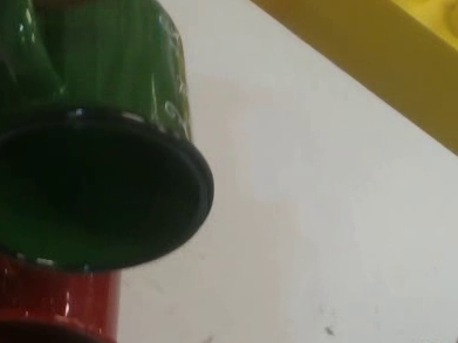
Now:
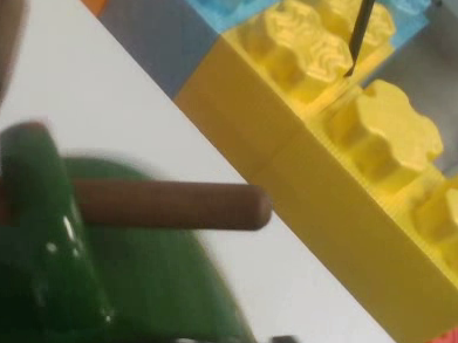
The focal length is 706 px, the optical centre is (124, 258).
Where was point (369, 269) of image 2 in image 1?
[412, 83]
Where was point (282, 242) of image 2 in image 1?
[306, 63]
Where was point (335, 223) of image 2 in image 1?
[372, 44]
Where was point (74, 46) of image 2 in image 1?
out of view
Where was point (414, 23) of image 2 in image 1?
out of view
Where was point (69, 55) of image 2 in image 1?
out of view
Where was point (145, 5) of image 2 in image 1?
out of view
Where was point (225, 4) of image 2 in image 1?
out of view
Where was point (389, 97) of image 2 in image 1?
out of view
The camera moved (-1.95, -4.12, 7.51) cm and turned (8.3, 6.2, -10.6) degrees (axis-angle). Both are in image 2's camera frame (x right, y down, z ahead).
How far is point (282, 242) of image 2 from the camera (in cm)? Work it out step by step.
In image 1: (306, 63)
Lens distortion: small
Corrected for the turn = (306, 63) rotated by (-8.3, -6.2, 10.6) degrees = (245, 200)
Parallax in y = 200 - 242 = -42 px
Pixels from centre = 200 - 258 = -58 px
Depth = (focal length × move down - pixels from centre × move ahead) / parallax = (706 × (-4.12) - (-58) × 7.51) / (-42) = (-2908.72 - (-435.58)) / (-42) = -2473.14 / (-42) = 58.9 cm
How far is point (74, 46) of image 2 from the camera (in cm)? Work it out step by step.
In image 1: out of view, so can't triangulate
Estimated depth ≈ 59.3 cm
